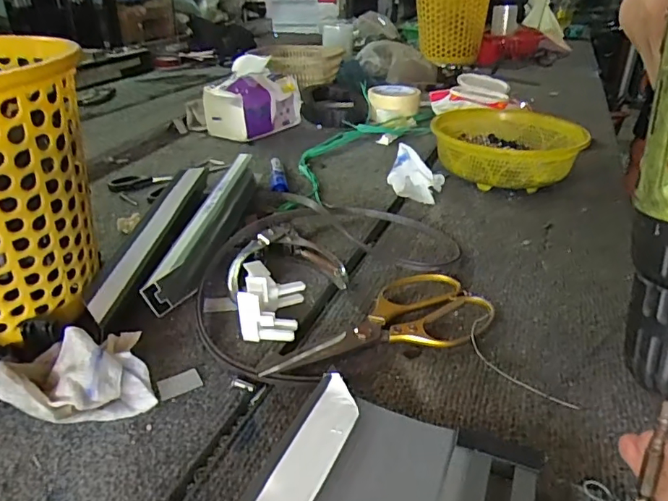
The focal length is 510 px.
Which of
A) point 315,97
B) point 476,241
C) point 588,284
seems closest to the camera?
point 588,284

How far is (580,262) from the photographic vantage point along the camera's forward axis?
507 mm

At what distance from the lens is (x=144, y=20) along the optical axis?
2365 mm

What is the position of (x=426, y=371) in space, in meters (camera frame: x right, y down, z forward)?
(0.066, 0.085, 0.361)

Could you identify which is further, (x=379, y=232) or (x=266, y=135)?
(x=266, y=135)

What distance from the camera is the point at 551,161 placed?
0.616 meters

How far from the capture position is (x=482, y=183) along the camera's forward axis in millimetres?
648

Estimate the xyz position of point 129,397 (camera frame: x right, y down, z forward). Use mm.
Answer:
(-131, 94, 326)

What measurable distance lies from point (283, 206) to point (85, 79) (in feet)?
5.024

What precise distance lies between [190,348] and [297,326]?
0.082 metres

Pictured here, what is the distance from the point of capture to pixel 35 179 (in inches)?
12.46

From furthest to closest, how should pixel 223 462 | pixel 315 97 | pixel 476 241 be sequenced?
pixel 315 97 > pixel 476 241 > pixel 223 462

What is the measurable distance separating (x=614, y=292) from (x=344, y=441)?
31.5cm

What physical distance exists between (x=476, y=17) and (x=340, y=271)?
1.257 m

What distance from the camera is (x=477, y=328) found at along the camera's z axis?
0.400 meters

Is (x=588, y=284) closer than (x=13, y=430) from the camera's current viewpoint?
No

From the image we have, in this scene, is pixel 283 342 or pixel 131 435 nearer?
pixel 131 435

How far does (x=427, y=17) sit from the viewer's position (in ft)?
4.378

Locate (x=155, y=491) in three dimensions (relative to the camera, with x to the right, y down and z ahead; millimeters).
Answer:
(-97, 130, 275)

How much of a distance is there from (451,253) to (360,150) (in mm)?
334

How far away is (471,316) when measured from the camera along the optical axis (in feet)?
1.396

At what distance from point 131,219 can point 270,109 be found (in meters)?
0.366

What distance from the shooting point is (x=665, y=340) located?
0.186 m
